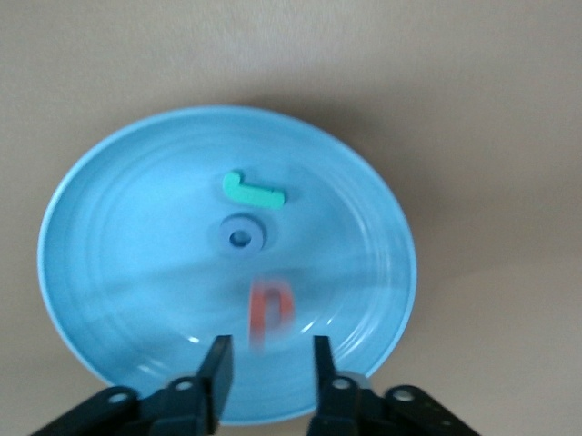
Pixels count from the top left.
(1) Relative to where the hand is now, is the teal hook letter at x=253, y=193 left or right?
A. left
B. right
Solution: A.
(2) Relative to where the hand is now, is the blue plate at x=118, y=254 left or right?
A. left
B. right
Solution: A.
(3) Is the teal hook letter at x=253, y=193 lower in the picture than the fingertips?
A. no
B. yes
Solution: A.
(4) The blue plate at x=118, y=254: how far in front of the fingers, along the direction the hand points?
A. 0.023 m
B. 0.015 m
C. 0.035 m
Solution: C.
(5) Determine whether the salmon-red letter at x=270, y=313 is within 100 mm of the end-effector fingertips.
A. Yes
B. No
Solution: A.
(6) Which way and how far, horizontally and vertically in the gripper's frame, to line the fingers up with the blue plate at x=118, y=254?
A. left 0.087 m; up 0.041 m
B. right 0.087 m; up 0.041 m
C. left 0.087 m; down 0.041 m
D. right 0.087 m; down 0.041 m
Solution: A.
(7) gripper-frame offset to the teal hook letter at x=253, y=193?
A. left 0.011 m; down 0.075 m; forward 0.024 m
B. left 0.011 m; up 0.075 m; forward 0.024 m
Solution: B.
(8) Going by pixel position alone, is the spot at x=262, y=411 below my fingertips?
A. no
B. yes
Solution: B.
